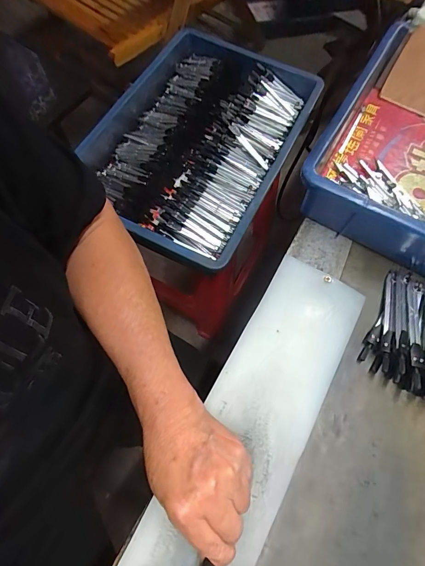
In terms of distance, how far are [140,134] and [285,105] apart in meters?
0.259

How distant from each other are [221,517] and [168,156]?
0.493 meters

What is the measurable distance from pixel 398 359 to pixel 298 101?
0.494 meters

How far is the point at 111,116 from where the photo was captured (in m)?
0.572

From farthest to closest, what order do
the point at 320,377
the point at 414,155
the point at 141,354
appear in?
the point at 414,155, the point at 320,377, the point at 141,354

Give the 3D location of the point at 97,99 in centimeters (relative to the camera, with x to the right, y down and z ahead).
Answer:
(-37.1, -59.2, 115.5)

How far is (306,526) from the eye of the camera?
295mm

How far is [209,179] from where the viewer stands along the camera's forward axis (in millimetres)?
581

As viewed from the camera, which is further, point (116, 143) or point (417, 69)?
point (116, 143)

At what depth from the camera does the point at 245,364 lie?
335mm

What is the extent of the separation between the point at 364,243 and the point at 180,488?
0.302 metres

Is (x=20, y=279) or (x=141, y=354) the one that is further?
(x=141, y=354)

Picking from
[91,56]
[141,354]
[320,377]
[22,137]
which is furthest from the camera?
[91,56]

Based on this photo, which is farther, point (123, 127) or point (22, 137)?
point (123, 127)

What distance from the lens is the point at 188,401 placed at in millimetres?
290

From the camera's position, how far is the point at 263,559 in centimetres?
28.3

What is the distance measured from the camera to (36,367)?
0.816 ft

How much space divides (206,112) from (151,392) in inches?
19.49

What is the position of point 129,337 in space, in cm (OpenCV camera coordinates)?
(-7.0, 4.6, 30.1)

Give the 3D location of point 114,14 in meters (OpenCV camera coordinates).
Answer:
(-0.252, -0.696, 0.924)

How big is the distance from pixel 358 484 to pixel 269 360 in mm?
127

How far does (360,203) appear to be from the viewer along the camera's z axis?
1.081ft

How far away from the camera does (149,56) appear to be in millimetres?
1007
